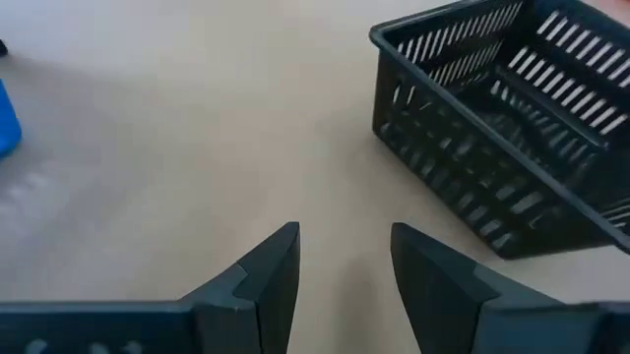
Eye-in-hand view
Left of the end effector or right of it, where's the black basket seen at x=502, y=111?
Going by the photo, right.

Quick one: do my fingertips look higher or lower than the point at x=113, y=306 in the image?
The fingertips are higher in the image.

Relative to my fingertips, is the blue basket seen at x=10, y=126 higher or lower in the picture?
The blue basket seen at x=10, y=126 is higher in the picture.

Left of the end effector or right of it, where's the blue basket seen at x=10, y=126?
Going by the photo, left.

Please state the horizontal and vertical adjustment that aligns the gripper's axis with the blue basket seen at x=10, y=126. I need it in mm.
The sideways and vertical offset from the gripper's axis to the blue basket seen at x=10, y=126 is 134 mm to the left and 32 mm up.

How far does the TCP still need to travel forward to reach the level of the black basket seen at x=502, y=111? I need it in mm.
About 113 mm.

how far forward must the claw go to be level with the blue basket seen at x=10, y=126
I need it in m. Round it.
0.03 m more.

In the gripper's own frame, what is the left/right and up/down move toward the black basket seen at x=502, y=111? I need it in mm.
Go 110 mm to the right and 27 mm up.

